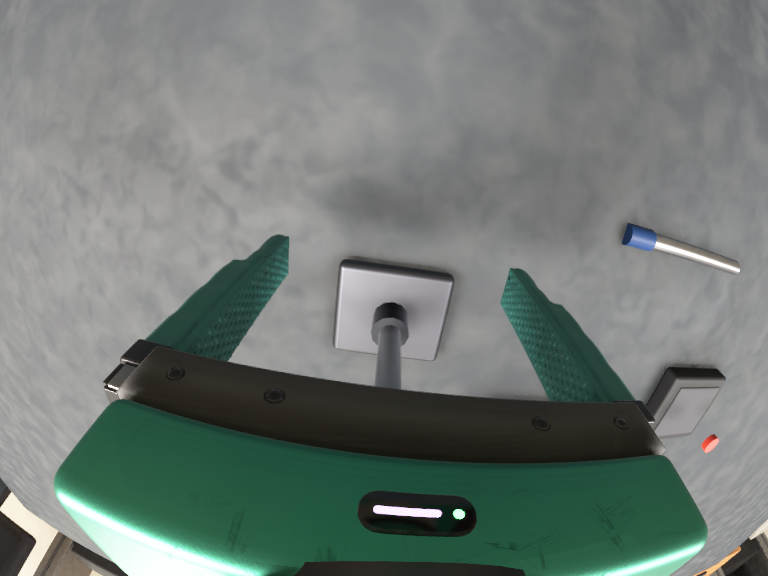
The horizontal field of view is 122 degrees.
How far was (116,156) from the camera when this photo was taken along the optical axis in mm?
247

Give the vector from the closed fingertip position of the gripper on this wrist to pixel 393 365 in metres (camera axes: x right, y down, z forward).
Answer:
(-0.003, 0.057, 0.008)

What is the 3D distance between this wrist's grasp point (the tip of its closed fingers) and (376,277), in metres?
0.065

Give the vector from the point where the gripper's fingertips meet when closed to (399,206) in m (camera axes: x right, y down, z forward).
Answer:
(0.003, -0.050, 0.056)

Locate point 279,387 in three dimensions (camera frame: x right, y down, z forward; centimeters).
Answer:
(-2.2, 2.1, 7.3)

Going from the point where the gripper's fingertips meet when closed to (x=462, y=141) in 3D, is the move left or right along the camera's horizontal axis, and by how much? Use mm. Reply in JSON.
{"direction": "right", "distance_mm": 48}

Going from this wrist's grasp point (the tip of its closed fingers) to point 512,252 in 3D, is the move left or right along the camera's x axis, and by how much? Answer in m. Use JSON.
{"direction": "right", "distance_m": 0.094}

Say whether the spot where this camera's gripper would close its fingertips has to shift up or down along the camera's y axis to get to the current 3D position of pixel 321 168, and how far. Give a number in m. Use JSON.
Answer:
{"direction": "up", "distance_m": 0.077}

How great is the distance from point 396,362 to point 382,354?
1.2cm

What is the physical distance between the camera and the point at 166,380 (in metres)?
0.068

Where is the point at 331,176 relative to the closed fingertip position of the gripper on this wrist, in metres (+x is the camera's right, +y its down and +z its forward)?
(-0.047, -0.072, 0.048)

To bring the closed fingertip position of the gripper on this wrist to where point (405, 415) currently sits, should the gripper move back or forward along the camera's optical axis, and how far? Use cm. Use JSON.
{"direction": "back", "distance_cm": 13.7}

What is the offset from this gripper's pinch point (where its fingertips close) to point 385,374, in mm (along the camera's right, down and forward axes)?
(-8, 61, 0)

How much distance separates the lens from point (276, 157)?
0.250 m

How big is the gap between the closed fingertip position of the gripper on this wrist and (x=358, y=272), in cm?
6.8

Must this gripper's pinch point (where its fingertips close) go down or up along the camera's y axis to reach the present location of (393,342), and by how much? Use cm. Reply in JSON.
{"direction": "down", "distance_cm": 4.7}

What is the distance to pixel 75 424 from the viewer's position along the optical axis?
41.4 cm

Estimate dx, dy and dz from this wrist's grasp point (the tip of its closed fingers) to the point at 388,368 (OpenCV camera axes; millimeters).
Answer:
(-6, 58, 5)

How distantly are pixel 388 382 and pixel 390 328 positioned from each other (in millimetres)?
60
